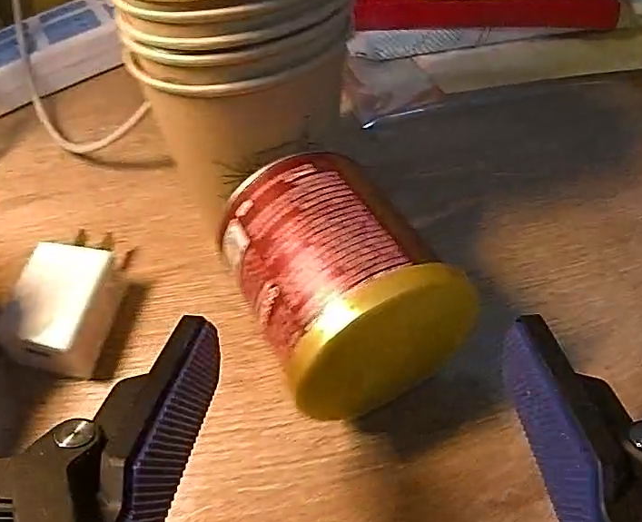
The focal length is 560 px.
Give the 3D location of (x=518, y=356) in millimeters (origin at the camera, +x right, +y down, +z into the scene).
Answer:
(40, 20, 109)

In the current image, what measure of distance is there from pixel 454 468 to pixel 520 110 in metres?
0.18

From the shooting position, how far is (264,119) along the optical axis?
0.507ft

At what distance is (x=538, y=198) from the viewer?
0.22 m

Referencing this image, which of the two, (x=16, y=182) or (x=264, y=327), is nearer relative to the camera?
(x=264, y=327)

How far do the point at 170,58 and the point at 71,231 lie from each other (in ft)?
0.39

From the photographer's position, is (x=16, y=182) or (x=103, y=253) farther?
(x=16, y=182)

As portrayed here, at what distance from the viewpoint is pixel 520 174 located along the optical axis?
9.04 inches

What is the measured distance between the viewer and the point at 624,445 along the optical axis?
7.4cm

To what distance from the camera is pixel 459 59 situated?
281 millimetres

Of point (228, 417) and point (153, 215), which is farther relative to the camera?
point (153, 215)

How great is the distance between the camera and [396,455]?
0.16 m

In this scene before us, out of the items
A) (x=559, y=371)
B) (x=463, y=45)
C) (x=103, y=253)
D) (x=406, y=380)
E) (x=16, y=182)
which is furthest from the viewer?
(x=463, y=45)

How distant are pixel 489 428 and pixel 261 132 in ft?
0.37

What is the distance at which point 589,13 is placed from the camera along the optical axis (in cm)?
27.0

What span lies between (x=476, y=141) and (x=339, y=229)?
13.1 cm

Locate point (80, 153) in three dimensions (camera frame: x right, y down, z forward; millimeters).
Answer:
(-120, -49, 256)

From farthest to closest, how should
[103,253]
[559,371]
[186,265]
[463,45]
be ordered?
[463,45] > [186,265] > [103,253] > [559,371]

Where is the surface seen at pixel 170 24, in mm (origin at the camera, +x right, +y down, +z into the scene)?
(-39, -59, 130)

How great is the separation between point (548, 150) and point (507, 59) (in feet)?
0.22

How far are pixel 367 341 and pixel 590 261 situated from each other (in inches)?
4.46

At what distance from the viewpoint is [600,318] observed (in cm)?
18.1

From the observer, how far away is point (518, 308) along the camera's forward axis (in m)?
0.19
